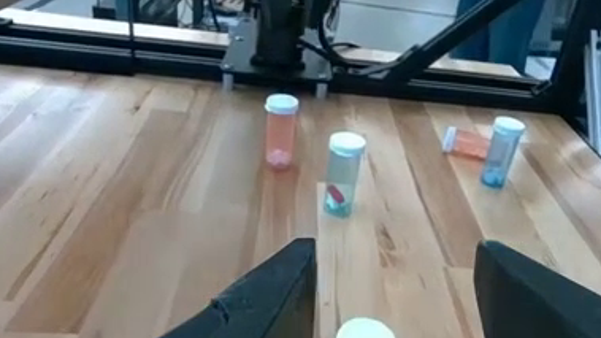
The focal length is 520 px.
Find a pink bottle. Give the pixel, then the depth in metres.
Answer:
[279,130], 0.437 metres

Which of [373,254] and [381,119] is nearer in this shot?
[373,254]

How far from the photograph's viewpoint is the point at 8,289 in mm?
315

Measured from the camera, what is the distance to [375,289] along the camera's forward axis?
1.098 ft

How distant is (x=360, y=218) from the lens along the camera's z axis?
0.403 meters

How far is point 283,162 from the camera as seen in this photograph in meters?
0.456

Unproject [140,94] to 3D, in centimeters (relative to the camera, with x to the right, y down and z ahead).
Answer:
(-16.7, -7.9, 56.6)

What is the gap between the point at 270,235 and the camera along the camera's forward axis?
376mm

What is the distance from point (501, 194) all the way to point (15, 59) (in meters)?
0.535

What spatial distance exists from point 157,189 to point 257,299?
35.3 centimetres

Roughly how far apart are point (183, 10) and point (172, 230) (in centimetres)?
231.2

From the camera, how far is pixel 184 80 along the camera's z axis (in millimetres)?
607

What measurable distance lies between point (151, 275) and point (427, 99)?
1.340ft

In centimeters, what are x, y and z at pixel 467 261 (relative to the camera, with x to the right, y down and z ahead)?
(12.2, 6.7, 36.5)

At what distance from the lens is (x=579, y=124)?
595mm

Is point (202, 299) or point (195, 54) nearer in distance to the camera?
point (202, 299)

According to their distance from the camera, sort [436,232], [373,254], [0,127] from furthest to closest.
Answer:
[0,127], [436,232], [373,254]

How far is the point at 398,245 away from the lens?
37.6 centimetres

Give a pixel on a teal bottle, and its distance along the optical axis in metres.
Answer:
(343,172), 0.384 metres
